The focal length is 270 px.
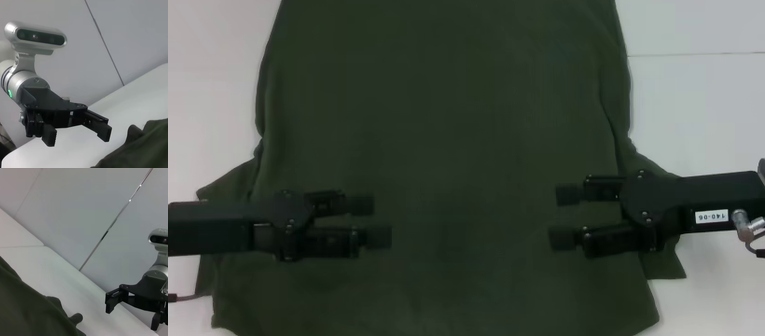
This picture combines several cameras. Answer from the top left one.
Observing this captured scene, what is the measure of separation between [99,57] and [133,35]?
128 millimetres

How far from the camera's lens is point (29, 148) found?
0.776 metres

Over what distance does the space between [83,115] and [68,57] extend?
42.1 centimetres

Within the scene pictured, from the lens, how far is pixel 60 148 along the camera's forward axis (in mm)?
691

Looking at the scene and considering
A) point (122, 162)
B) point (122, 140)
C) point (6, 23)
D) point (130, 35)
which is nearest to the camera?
point (122, 162)

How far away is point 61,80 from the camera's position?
2.704 ft

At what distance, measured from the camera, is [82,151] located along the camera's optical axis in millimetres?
624

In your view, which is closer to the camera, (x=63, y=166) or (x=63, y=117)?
(x=63, y=117)

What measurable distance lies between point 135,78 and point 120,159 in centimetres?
42.3

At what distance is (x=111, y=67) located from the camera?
0.856 m

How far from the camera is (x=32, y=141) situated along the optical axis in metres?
0.813

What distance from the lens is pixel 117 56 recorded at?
852 millimetres

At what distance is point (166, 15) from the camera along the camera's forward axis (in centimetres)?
85.9

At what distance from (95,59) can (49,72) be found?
147mm

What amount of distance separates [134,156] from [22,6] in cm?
48.2

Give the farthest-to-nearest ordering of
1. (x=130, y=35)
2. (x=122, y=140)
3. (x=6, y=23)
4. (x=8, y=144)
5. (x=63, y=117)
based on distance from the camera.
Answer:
(x=8, y=144) → (x=130, y=35) → (x=6, y=23) → (x=122, y=140) → (x=63, y=117)

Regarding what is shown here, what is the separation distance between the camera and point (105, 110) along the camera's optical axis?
2.536 feet

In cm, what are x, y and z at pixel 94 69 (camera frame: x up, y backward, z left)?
(4.4, -84.2, -3.1)

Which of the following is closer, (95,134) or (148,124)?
(148,124)

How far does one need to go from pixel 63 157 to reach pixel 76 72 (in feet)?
0.925

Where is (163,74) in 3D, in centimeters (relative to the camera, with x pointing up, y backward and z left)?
(2.7, -80.5, -23.3)

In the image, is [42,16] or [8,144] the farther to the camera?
[8,144]

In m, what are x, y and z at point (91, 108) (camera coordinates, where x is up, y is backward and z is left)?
(-0.074, -0.831, -0.024)
